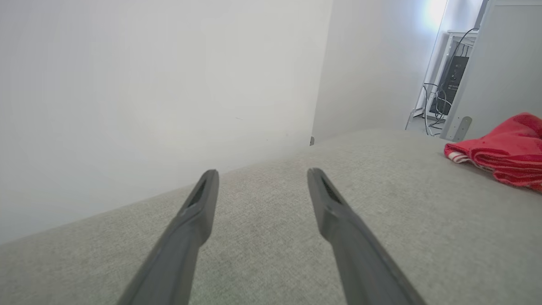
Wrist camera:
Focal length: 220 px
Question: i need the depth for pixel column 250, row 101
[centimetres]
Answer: 48.1 centimetres.

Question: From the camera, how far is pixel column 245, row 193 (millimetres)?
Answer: 246 millimetres.

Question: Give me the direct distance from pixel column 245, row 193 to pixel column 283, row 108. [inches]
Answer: 13.9 inches.

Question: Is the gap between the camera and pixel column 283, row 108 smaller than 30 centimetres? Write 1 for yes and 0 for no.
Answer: 0

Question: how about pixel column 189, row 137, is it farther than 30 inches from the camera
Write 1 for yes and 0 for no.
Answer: 0

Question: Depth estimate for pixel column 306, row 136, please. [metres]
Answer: 0.660 metres.

